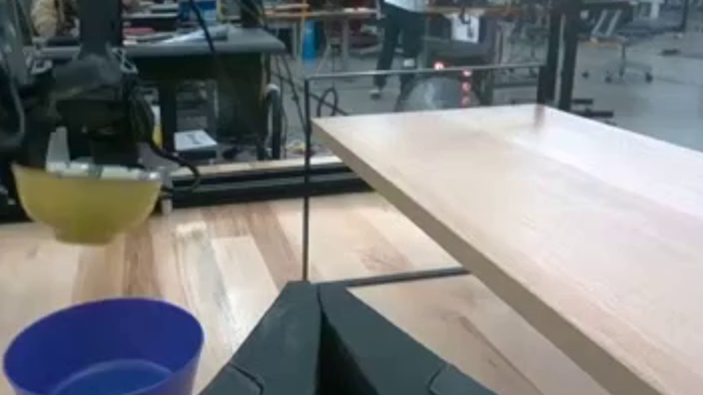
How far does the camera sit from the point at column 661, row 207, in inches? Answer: Approximately 12.5 inches.
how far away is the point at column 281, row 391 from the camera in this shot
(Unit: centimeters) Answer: Its depth is about 6.9 centimeters.
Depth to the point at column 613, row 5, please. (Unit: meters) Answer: 4.495 meters, roughly.
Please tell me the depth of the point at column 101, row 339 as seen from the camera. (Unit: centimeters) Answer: 42.0 centimeters.
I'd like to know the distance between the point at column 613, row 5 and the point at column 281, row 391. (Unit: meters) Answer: Estimated: 4.898 meters.
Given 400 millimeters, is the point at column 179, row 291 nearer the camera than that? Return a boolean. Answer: false
